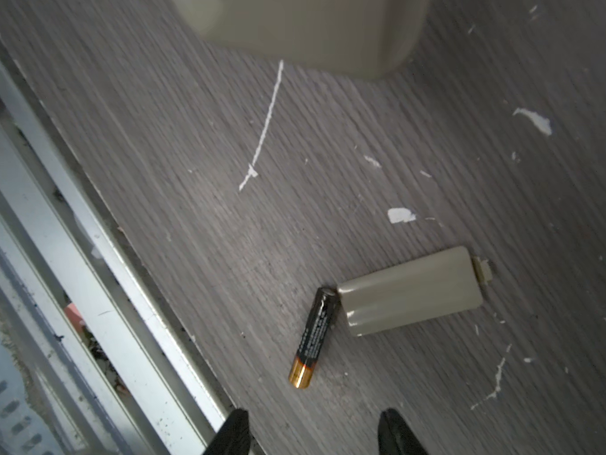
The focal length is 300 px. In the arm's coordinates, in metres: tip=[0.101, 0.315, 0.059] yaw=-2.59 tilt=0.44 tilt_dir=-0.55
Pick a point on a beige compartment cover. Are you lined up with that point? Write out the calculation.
Beige compartment cover: at (411, 290)
Spot straight below the gripper: (332, 359)
Error right in the picture ≈ 0.034 m
Error up in the picture ≈ 0.033 m
Picture right, in the arm's axes = (cos(yaw), sin(yaw)) = (cos(-2.59), sin(-2.59)) = (-0.852, -0.524)
Picture up, in the arm's axes = (-sin(yaw), cos(yaw)) = (0.524, -0.852)
Move = error right × picture right + error up × picture up = 0.034 × (-0.852, -0.524) + 0.033 × (0.524, -0.852) = (-0.012, -0.046) m
New position = tip + move = (0.101, 0.315) + (-0.012, -0.046) = (0.089, 0.269) m
Distance to move = √((-0.012)² + (-0.046)²) = 0.048 m
Lined up (within 0.02 m)? 0.048 ≥ 0.02, so no
